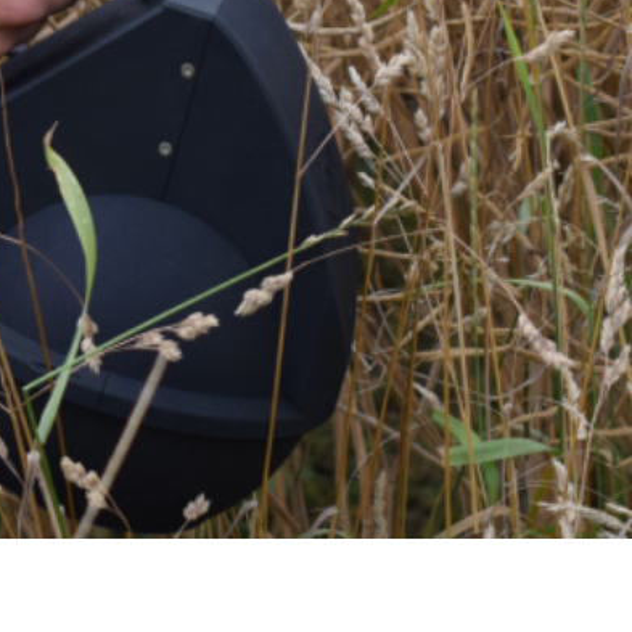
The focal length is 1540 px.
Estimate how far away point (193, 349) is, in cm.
77.7
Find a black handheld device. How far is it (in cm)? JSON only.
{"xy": [160, 225], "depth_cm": 77.6}
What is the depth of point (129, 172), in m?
0.782
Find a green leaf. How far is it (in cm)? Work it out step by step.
Location: (90, 272)
Endpoints: (42, 446), (55, 127)
Apparent size = √((55 - 42)² + (446 - 127)²) = 319 px
True size ≈ 14.4 cm
Distance from the camera = focal length × true size / apparent size = 1540 × 14.4 / 319 = 69.5 cm
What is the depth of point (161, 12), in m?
0.768
